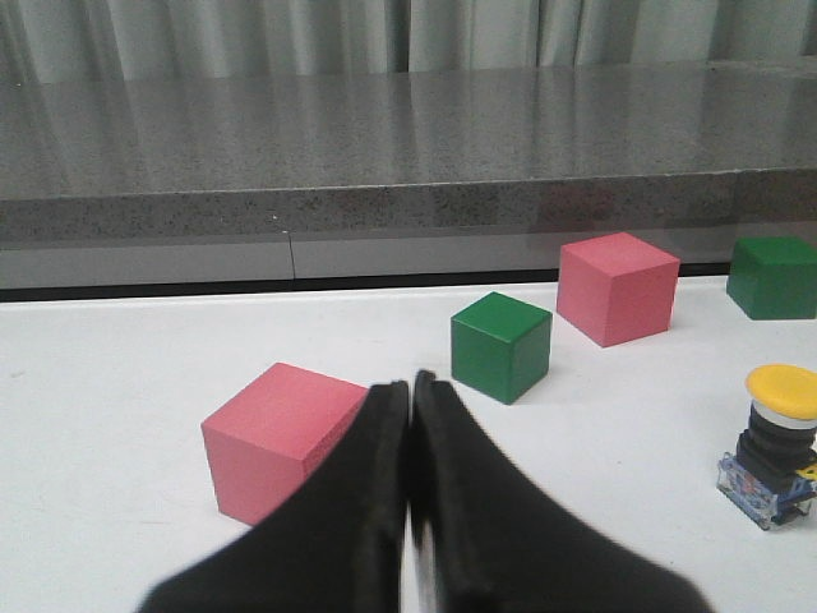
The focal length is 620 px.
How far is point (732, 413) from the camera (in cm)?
39.4
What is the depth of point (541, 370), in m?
0.43
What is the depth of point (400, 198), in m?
0.52
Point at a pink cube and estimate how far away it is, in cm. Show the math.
Pixel: (617, 280)
Edge pixels: (558, 285), (672, 294)
Apparent size = √((672 - 558)² + (294 - 285)²) = 114 px
Real size ≈ 8.3 cm
Distance from the camera = focal length × real size / apparent size = 620 × 8.3 / 114 = 45.1 cm
